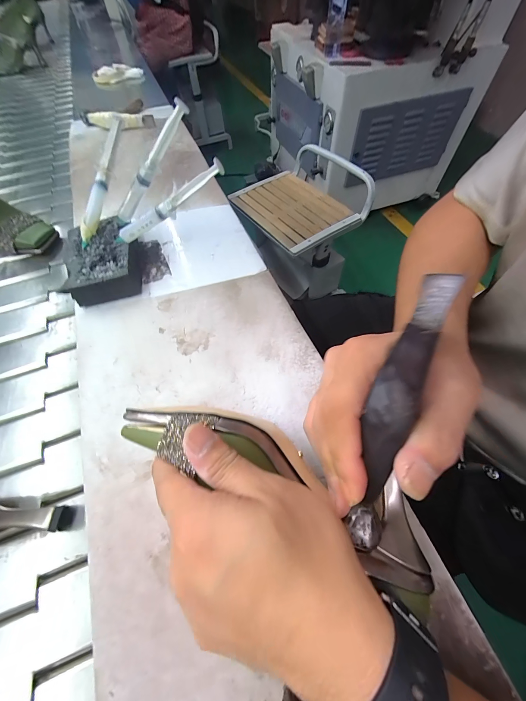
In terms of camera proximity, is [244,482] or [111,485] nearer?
[244,482]

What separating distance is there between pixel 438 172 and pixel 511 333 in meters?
1.69

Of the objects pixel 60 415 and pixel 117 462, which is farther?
pixel 60 415

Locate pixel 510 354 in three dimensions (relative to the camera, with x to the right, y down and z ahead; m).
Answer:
(0.224, 0.003, 0.239)

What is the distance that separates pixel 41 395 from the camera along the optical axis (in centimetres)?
33.4

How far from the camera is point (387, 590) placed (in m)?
0.15

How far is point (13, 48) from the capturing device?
3.397ft

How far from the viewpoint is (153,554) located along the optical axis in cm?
20.4

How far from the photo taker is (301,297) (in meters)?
1.03

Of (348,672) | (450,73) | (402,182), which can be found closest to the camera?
(348,672)

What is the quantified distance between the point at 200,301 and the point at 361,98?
1.23 m

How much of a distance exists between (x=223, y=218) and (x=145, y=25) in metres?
2.19

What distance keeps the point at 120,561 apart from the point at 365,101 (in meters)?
1.50

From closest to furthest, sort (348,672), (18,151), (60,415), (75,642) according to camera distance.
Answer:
(348,672) → (75,642) → (60,415) → (18,151)

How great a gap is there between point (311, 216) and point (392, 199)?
0.97 m

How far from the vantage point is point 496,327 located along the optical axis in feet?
0.84

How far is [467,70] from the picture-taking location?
1.06 metres

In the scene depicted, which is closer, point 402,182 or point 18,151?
point 18,151

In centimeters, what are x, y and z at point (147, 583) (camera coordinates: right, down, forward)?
(-8.5, 17.1, 19.5)

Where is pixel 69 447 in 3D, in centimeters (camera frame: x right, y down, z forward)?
(-21.9, 10.9, 29.9)

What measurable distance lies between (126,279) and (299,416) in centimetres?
25.6

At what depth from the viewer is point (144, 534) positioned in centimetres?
21.0

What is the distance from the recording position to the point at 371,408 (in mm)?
143
